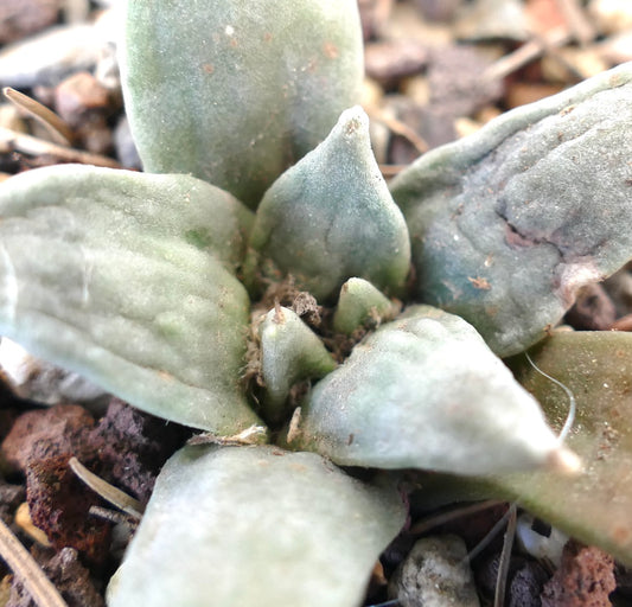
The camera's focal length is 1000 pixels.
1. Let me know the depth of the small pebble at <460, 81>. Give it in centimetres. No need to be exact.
11
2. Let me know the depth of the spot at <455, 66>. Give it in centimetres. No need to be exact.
11
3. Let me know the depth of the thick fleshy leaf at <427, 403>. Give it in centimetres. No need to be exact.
6
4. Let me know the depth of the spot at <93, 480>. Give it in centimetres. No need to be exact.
8
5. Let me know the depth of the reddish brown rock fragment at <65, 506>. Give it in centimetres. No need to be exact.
8
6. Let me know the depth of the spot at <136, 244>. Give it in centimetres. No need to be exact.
7
